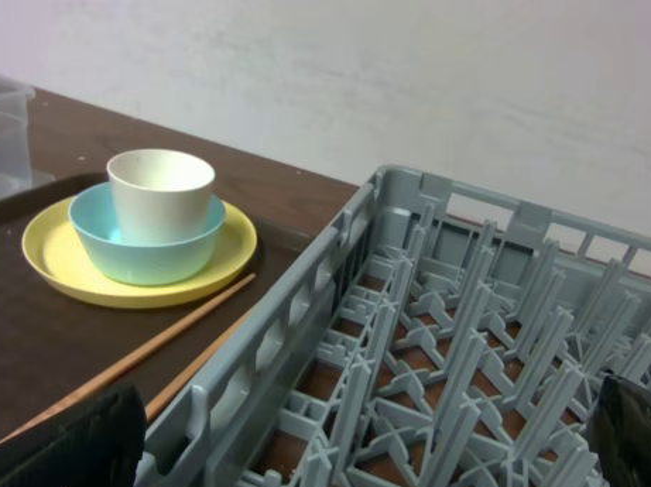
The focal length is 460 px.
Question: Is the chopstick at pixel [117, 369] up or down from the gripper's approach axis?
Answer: For pointing at the chopstick at pixel [117, 369], the required vertical shift in the gripper's frame is down.

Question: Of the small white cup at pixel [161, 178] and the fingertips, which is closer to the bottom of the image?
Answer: The fingertips are nearer the bottom of the image than the small white cup at pixel [161, 178].

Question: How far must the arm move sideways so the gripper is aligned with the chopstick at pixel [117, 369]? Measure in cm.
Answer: That's 15.5 centimetres left.

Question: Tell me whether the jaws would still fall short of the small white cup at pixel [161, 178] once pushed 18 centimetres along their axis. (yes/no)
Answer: Yes

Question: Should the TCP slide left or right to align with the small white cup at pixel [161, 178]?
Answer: Left, I think.

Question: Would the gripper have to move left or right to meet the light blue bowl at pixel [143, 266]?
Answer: For the light blue bowl at pixel [143, 266], it's left.

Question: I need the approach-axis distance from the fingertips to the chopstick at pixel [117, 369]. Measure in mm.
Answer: Roughly 160 millimetres.

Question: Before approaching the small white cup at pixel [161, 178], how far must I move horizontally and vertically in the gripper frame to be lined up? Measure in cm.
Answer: The sideways and vertical offset from the gripper's axis to the small white cup at pixel [161, 178] is 16.2 centimetres left and 2.8 centimetres down.

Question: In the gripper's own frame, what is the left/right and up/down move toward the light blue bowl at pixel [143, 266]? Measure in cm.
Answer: Aligning the claw with the light blue bowl at pixel [143, 266] in the gripper's own frame takes 16.5 centimetres left and 8.1 centimetres down.

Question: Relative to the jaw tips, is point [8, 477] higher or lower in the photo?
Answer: In the photo, point [8, 477] appears lower than the jaw tips.

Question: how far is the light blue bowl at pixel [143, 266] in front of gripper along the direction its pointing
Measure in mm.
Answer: 236 millimetres from the fingertips.

